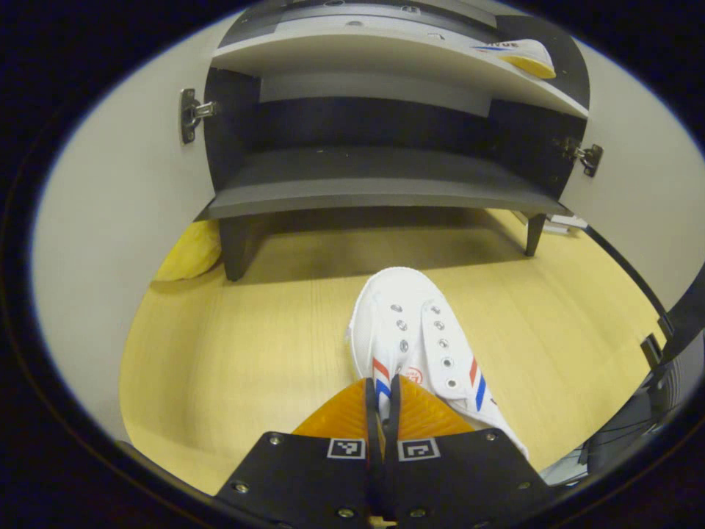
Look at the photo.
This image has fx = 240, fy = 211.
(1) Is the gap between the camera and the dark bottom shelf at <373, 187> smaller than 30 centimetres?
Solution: Yes.
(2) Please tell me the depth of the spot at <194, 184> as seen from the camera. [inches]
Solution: 5.4
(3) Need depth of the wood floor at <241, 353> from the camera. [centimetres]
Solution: 19.1
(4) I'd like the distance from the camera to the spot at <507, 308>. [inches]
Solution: 8.8
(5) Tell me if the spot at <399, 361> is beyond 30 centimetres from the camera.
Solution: No.
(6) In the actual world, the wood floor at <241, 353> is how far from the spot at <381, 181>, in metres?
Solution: 0.227
